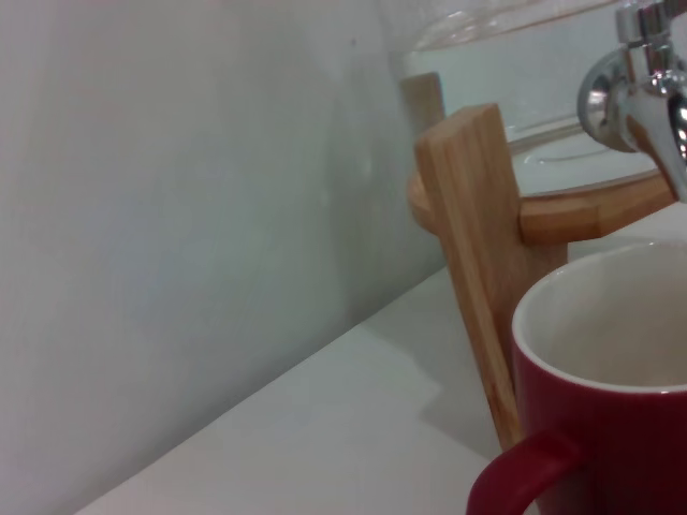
Along the camera's viewing axis, the faucet at (639, 90) is 19.1 cm out.
Seen from the camera, of point (176, 432) and point (627, 50) the further one is point (176, 432).
In camera coordinates, point (253, 41) has a depth of 36.6 cm.
